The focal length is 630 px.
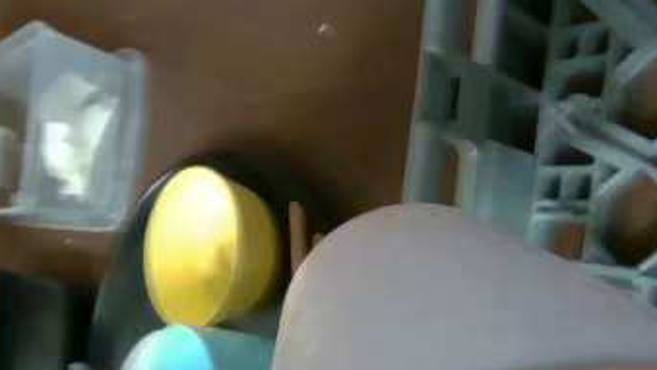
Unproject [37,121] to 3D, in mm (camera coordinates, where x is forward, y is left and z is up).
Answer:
(601, 289, 64)

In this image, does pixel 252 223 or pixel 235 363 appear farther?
pixel 252 223

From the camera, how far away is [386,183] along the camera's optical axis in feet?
1.348

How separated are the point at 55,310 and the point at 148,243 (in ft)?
0.891

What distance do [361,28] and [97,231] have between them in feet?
1.258

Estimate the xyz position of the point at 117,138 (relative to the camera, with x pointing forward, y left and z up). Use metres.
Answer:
(0.658, 0.227, 0.050)

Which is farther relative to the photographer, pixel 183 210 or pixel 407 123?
pixel 183 210

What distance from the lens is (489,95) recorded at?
292mm

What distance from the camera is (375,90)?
16.99 inches

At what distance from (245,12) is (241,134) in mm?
107

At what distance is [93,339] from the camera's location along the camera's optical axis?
0.602 metres

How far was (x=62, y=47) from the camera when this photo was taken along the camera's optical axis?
60.2cm

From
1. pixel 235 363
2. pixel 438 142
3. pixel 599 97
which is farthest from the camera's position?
pixel 235 363

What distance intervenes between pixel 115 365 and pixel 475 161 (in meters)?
0.451

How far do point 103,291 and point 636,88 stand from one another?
482 mm

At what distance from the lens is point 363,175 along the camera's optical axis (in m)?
0.424

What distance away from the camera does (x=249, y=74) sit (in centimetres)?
52.8

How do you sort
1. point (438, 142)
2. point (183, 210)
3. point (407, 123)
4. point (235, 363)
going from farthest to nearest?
point (183, 210) > point (407, 123) > point (235, 363) > point (438, 142)

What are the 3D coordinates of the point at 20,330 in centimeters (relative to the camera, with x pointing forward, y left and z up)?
(74.3, 39.0, -18.3)

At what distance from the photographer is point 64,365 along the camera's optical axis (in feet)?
2.123

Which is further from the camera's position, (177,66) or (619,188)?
(177,66)

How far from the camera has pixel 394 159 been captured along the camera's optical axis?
0.409 m

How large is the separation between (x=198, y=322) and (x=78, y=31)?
0.492 m
